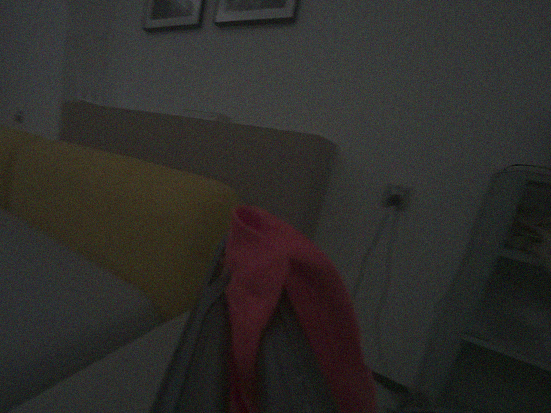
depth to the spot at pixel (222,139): 105cm.
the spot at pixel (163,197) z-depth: 80cm.
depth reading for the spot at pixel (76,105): 136cm.
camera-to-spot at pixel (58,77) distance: 139cm.
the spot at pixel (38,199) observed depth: 102cm.
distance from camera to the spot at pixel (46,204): 100cm.
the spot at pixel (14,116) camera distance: 160cm.
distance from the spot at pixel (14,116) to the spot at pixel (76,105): 68cm.
